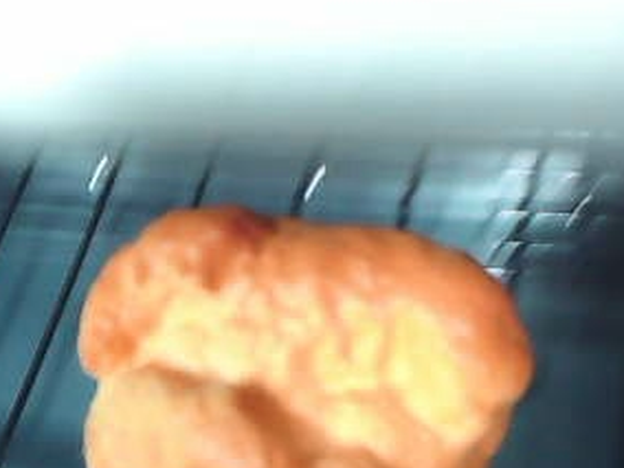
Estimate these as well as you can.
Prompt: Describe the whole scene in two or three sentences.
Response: A golden-brown piece of bread, darker in places, sits in the foreground. Behind it are dark lines and a few shiny highlights on a blurry blue-grey background. The top of the picture is washed out by a bright, whitish blur.

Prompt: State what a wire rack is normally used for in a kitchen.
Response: A wire rack is normally used to hold food while it bakes or cools.

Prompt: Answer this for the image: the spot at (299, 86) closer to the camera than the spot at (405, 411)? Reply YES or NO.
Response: NO.

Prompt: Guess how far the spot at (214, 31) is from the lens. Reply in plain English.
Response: In camera coordinates, the spot at (214, 31) has a depth of 171mm.

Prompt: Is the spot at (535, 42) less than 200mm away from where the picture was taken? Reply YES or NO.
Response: YES.

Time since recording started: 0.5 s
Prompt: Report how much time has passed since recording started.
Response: 0.5 seconds have passed since recording started.

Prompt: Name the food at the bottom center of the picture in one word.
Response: Bread

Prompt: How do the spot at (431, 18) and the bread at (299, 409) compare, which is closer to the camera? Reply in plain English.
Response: Of the spot at (431, 18) and the bread at (299, 409), nearest the camera position is the bread at (299, 409).

